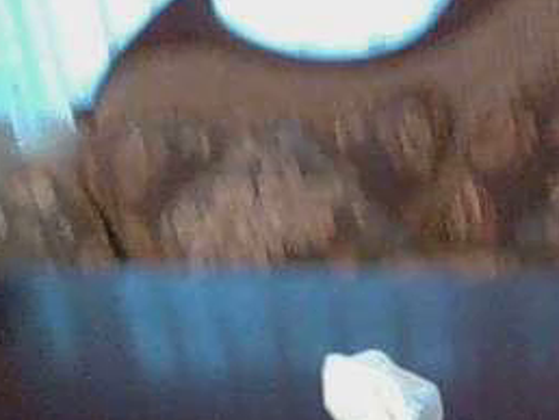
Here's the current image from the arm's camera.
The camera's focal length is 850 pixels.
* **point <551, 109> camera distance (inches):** 53
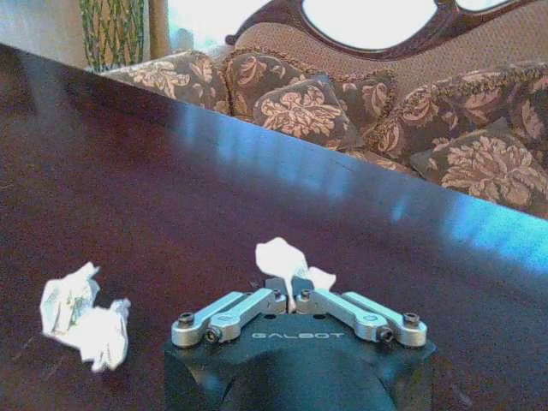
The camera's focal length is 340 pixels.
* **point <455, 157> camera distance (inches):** 41
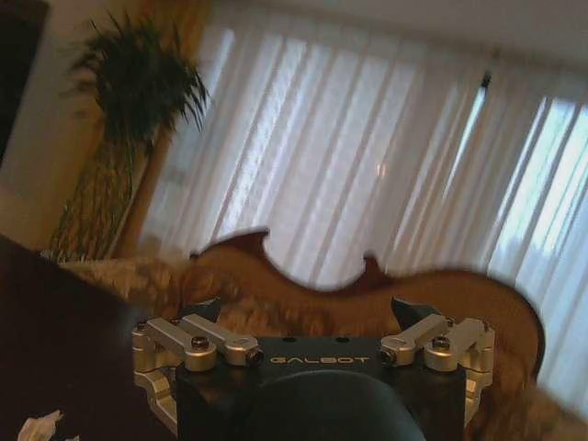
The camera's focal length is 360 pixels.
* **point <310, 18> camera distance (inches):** 94
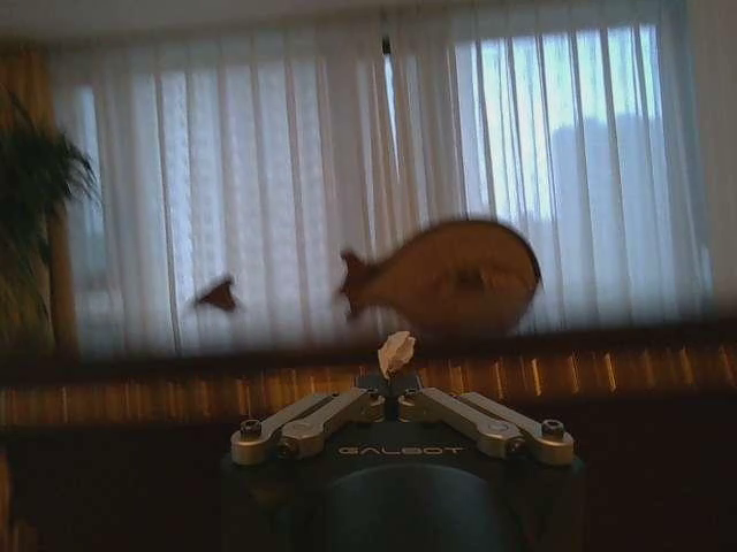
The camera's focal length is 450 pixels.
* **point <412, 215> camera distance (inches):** 84
